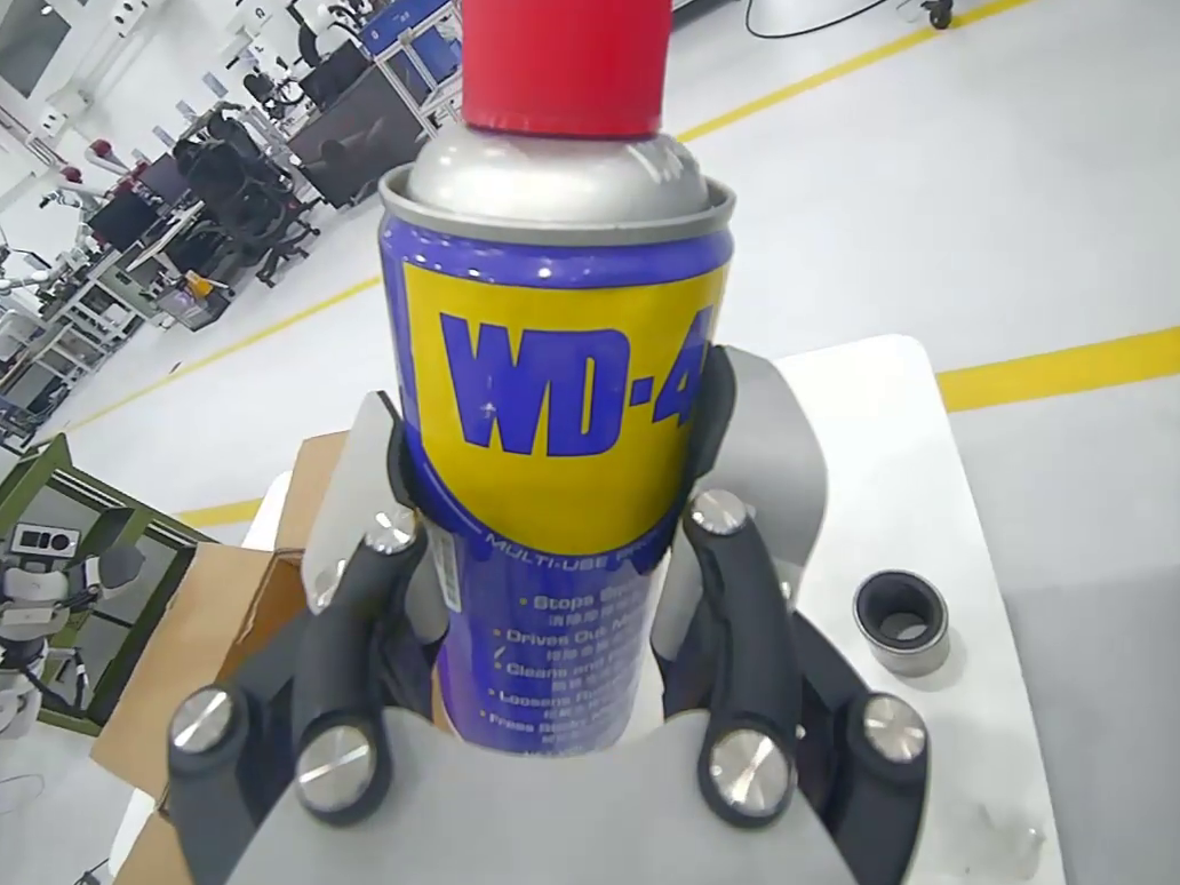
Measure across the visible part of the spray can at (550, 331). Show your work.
Actual size ≈ 5.3 cm
Edge pixels: (392, 328), (710, 335)
Size in pixels = √((710 - 392)² + (335 - 328)²) = 318 px
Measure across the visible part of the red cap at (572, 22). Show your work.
Actual size ≈ 3.0 cm
Edge pixels: (464, 17), (670, 28)
Size in pixels = √((670 - 464)² + (28 - 17)²) = 206 px
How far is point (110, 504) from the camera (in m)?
1.694
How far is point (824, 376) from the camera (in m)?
0.517
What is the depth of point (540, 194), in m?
0.077
